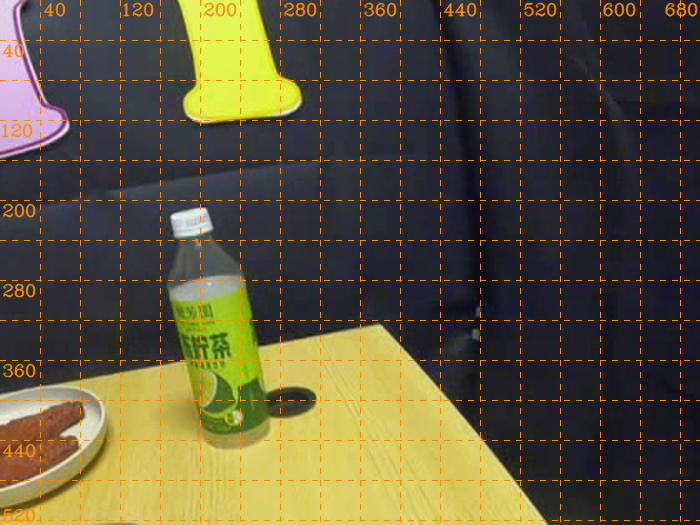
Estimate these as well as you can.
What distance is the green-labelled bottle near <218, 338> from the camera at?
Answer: 0.389 metres
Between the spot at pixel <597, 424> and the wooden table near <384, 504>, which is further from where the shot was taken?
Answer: the spot at pixel <597, 424>
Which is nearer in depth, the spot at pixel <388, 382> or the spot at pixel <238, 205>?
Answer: the spot at pixel <388, 382>
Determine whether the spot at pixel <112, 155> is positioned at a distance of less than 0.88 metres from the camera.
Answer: yes
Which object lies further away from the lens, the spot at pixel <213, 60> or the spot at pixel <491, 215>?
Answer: the spot at pixel <491, 215>
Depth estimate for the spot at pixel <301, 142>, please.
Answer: 0.725 metres
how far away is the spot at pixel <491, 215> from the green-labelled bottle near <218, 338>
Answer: 0.550 metres
